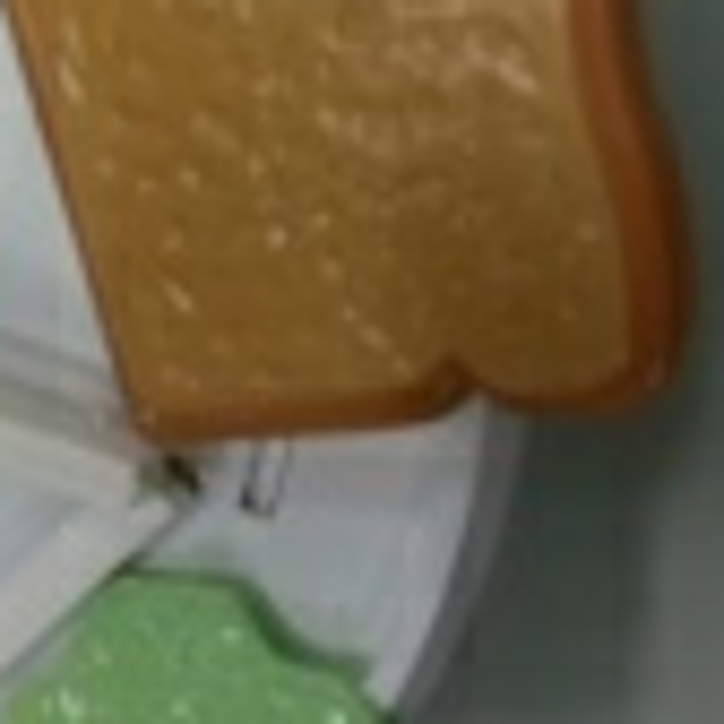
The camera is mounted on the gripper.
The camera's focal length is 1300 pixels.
How far is the spot at <262, 64> away from the spot at <676, 4>, in cm? No need to be exact.

11

Is the spot at <676, 4> or is the spot at <262, 64> the farther one from the camera?

spot at <676, 4>

Under 21 centimetres from the camera, the spot at <642, 142>? (yes/no)

Yes

